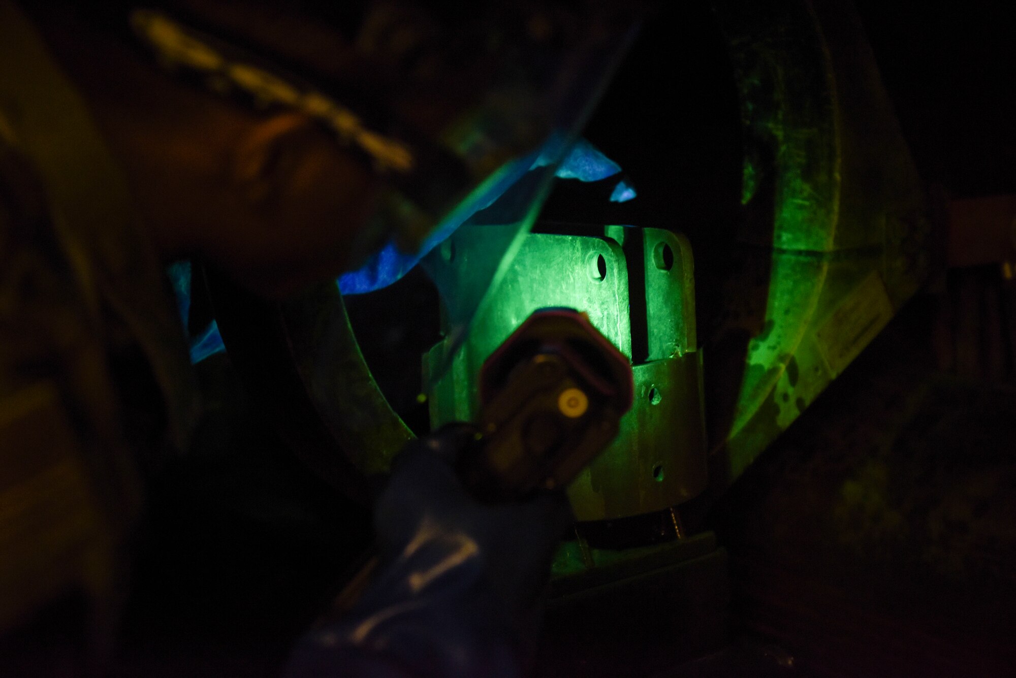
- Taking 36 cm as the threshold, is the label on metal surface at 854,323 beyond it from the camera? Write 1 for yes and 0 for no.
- 1
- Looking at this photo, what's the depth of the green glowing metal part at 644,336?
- 62.5 cm
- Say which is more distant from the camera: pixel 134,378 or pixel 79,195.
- pixel 134,378
